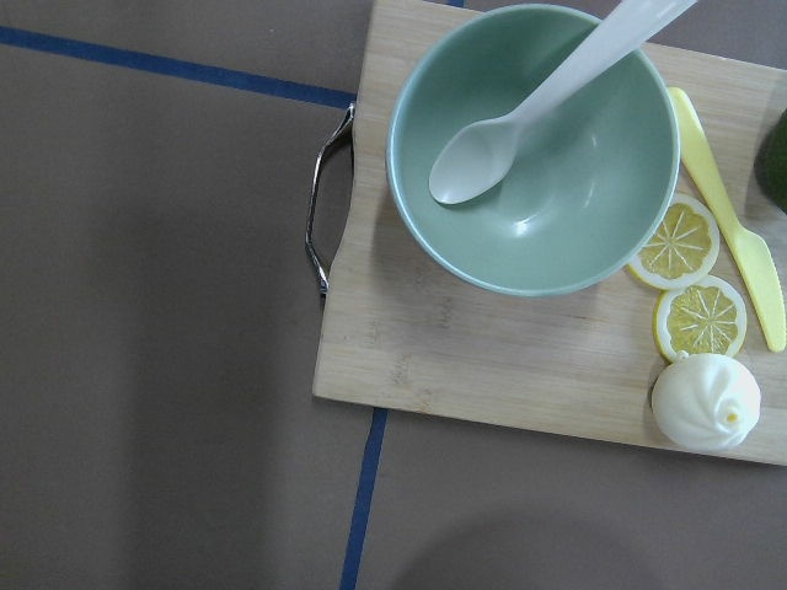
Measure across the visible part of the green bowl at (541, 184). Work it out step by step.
Physical size ≈ 13.5 cm
Edges: (417, 64), (646, 238)
Size in pixels = √((646 − 417)² + (238 − 64)²) = 288 px
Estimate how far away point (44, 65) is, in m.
0.331
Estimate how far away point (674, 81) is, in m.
0.344
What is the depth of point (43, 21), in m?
0.331
